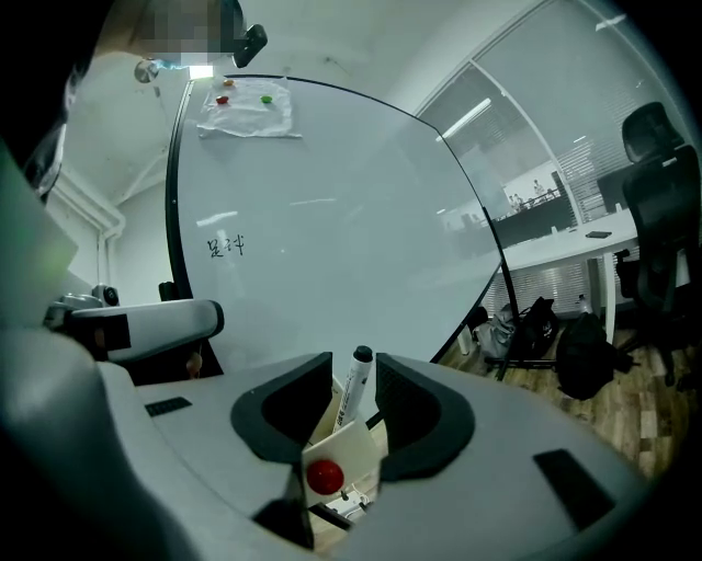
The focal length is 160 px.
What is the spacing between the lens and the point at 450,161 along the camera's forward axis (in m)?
0.712

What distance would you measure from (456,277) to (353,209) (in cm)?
36.2

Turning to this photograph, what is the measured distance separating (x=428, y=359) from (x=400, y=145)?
25.40 inches

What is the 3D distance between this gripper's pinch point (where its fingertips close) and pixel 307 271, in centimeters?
15.0

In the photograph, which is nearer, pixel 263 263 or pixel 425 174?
pixel 263 263

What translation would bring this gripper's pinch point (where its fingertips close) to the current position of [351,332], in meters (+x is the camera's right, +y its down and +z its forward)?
(0.006, 0.032, 0.139)

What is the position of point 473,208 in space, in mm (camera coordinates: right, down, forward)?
(608, -342, 691)

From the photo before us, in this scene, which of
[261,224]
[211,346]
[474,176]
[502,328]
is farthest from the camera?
[474,176]

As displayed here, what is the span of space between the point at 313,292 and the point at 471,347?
5.036 ft

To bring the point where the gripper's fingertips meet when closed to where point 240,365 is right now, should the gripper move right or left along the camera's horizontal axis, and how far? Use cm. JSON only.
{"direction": "left", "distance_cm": 12.7}

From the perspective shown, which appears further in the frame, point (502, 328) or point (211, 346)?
point (502, 328)

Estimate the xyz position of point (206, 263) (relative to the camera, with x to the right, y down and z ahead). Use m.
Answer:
(-0.180, -0.016, 0.167)

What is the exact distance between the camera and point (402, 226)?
0.359 meters

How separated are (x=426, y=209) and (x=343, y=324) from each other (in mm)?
396

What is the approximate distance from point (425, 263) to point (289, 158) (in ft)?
1.185

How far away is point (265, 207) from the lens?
21.8cm

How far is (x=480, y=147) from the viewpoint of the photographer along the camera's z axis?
1.041 metres

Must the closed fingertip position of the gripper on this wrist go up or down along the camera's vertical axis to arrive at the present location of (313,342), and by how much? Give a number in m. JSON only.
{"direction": "down", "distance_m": 0.037}

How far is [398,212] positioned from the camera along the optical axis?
36.5cm

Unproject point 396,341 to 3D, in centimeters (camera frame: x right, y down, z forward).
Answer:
(8.0, 11.8, 28.4)

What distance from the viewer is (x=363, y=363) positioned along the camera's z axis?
99 millimetres

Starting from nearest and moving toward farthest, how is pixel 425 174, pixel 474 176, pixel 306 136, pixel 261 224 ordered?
pixel 261 224
pixel 306 136
pixel 425 174
pixel 474 176

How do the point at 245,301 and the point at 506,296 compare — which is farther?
the point at 506,296

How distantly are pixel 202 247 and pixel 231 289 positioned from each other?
6.9 centimetres

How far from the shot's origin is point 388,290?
0.983 ft

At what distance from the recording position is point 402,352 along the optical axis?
0.937 ft

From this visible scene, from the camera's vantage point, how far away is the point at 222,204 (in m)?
0.186
